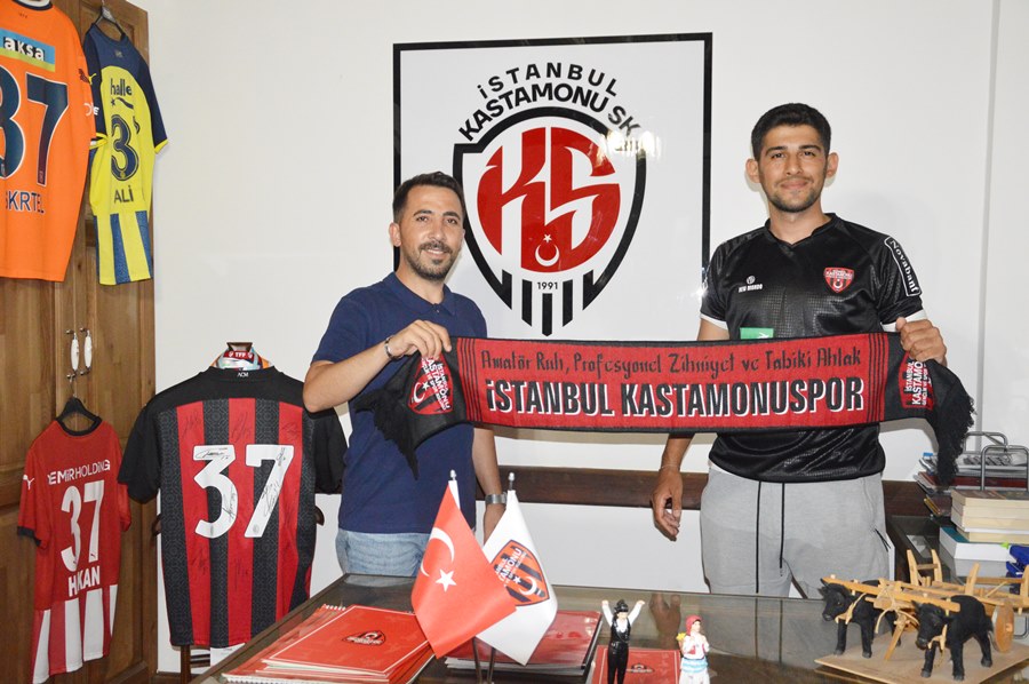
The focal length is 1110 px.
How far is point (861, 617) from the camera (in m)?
1.822
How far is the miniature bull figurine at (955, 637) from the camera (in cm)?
175.3
